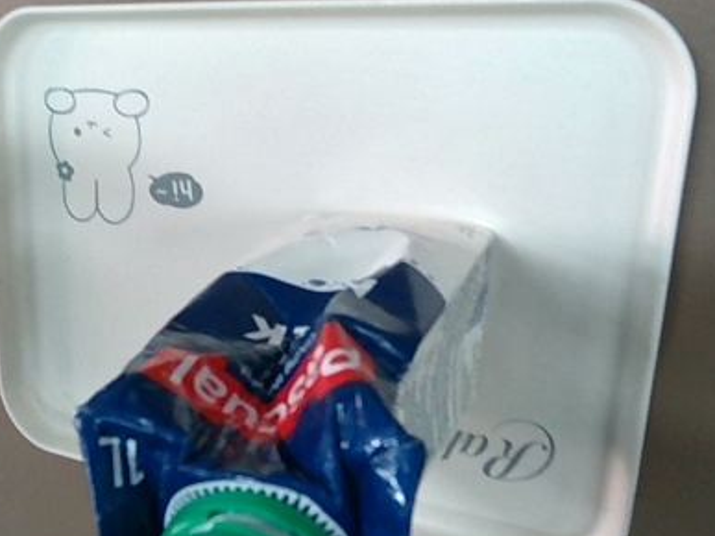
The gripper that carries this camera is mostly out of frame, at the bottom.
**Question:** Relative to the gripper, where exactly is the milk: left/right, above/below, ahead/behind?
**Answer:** Right: 0.7 cm, up: 4.0 cm, back: 6.3 cm

